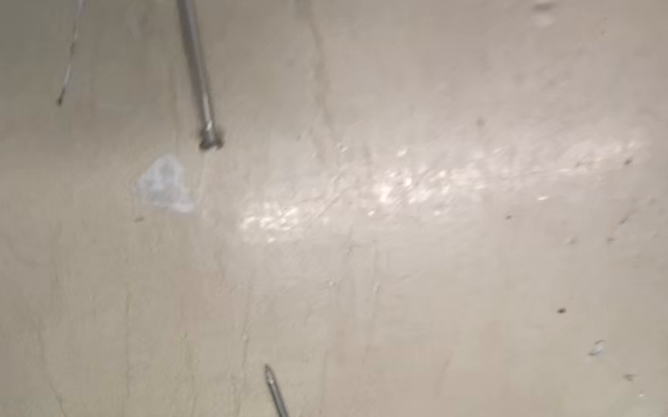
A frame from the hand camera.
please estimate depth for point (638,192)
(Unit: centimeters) About 17.3cm.
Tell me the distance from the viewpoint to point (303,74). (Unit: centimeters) About 15.2cm.
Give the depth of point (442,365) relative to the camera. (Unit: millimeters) About 198mm.
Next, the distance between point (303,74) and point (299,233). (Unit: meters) About 0.046m.
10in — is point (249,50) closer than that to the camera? Yes.
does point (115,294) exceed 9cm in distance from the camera Yes.
